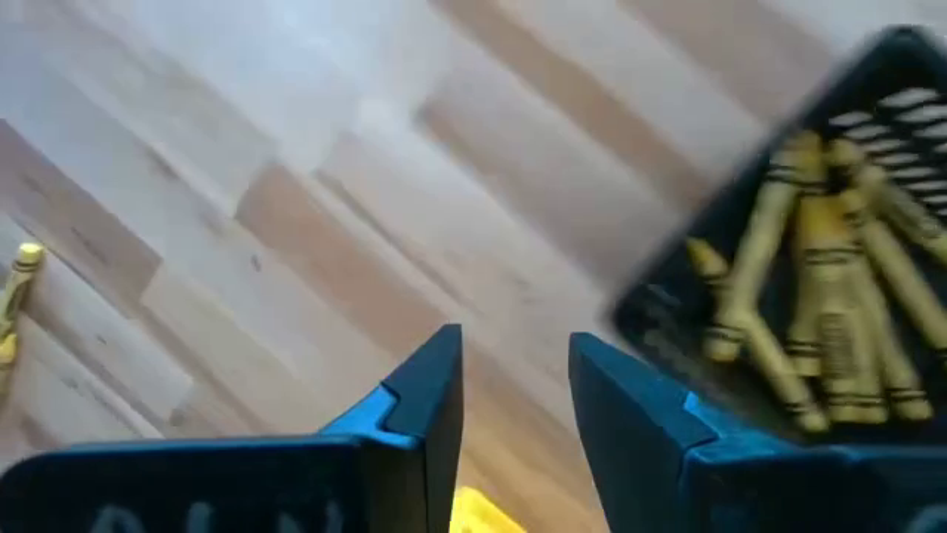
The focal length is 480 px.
> Of the left or right border of the picture, which does the yellow crayon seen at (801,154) sit away from?
left
> Is it false that the yellow crayon sits right of the photo's centre?
no
> Which way, right or left, should you tell someone standing behind the camera and facing the same way to turn so the black tray seen at (666,305) is straight ahead?
right
